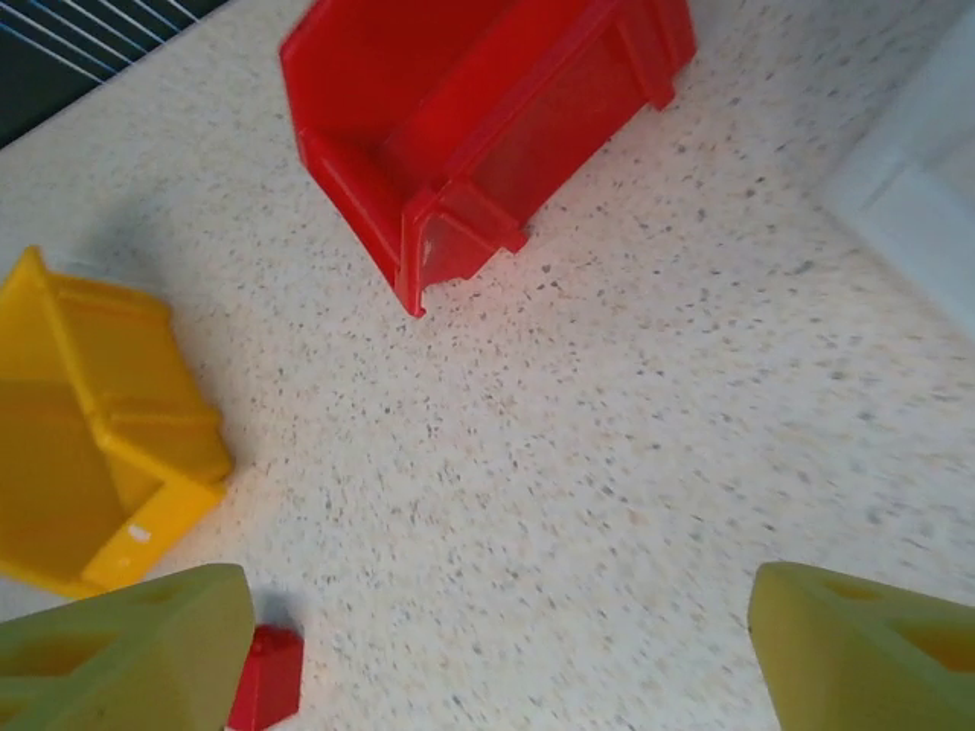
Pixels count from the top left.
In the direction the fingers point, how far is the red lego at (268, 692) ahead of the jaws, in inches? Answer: 5.0
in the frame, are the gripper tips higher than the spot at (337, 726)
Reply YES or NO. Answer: YES
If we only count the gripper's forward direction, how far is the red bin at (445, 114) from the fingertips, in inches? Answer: 10.8
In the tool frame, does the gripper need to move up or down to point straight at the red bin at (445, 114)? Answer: up
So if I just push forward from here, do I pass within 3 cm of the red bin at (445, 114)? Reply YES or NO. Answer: NO
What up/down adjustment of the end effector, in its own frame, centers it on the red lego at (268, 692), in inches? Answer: down 8.1
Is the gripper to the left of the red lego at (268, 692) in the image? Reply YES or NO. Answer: NO
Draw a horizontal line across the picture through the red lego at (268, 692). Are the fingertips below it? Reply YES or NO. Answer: NO
